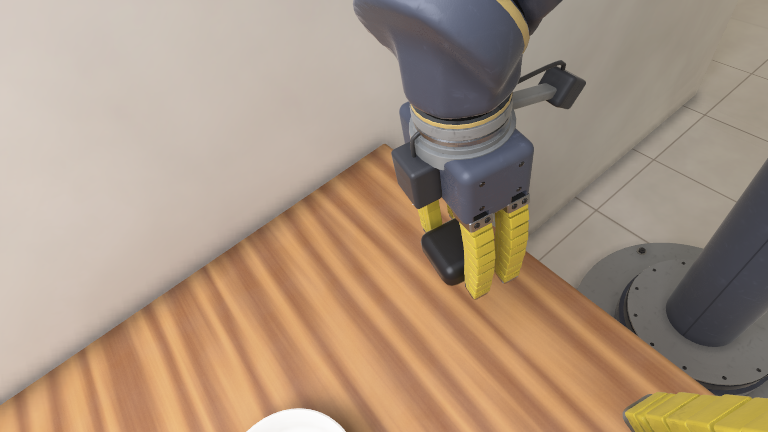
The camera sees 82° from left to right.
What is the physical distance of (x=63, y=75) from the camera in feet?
1.35

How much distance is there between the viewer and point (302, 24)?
1.742ft

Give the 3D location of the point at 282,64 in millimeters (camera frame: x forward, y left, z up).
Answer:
(544, 124, 186)

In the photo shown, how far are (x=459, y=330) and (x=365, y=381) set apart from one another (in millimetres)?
124

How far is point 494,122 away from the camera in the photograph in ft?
0.85

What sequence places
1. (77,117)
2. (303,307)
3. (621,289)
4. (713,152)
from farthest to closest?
(713,152) > (621,289) > (303,307) > (77,117)

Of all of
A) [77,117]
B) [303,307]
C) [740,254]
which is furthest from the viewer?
[740,254]

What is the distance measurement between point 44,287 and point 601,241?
1.35 meters

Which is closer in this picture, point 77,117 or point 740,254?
point 77,117

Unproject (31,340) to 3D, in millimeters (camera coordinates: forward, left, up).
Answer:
(547, 434, -153)

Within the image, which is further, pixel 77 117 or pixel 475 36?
pixel 77 117

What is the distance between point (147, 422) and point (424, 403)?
328 millimetres

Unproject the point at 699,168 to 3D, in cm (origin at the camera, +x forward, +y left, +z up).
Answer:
(145.6, -103.5, 15.6)

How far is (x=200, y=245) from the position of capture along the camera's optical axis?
0.62m

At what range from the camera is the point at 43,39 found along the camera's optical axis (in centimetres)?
38.9

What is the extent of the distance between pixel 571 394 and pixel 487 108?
1.161 feet

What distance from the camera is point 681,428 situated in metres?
0.13

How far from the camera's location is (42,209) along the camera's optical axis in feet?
1.54

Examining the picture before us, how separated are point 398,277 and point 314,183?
0.21m

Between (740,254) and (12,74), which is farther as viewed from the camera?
(740,254)

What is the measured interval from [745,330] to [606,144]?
2.099 feet

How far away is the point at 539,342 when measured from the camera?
49.8 centimetres

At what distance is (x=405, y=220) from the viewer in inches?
25.02
